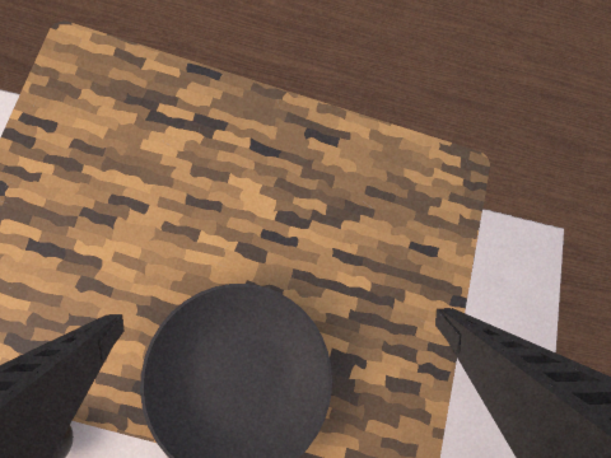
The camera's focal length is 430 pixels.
Less than 20 centimetres from the camera: is that where point (299, 377) is?

no

Depth reading at the bowl at (236, 377) in centimeters? Roughly is fine. Leave out the unit.

41

Guess how far point (8, 314) is from the lens. Use centimeters. Roughly is fine. Leave out the unit.

38

